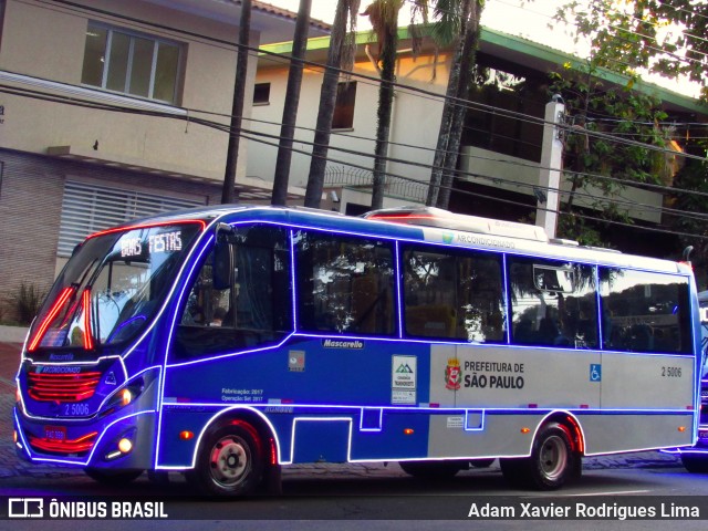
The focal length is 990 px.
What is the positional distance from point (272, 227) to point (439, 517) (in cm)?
346

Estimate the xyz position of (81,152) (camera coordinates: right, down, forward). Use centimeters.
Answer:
(-566, -235, 2058)

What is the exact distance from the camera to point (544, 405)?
12883 mm

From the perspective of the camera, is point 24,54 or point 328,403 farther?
point 24,54

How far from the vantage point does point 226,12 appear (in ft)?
74.2

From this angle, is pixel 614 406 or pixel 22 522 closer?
pixel 22 522

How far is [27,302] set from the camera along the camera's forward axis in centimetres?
2059

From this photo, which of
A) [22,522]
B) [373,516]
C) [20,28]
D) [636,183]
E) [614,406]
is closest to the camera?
[22,522]

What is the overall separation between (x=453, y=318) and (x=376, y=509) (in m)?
2.67

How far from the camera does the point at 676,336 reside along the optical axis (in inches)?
581

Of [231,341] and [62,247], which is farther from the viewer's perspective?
[62,247]

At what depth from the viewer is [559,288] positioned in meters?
13.3

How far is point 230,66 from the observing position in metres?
23.6

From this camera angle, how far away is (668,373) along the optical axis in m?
14.5

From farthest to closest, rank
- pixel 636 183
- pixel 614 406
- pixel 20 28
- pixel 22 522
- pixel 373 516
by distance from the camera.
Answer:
1. pixel 636 183
2. pixel 20 28
3. pixel 614 406
4. pixel 373 516
5. pixel 22 522

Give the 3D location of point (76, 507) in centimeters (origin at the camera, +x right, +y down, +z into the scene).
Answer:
(-259, 226, 926)

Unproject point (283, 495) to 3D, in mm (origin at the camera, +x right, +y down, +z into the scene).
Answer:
(-788, 2575, 11117)

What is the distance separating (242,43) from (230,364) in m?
10.5

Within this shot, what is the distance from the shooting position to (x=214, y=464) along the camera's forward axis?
9914 mm

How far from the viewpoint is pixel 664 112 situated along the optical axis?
29.7 metres

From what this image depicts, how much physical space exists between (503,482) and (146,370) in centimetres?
644

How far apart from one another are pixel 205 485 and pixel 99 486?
1765 mm

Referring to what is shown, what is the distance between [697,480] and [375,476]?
5.29 m
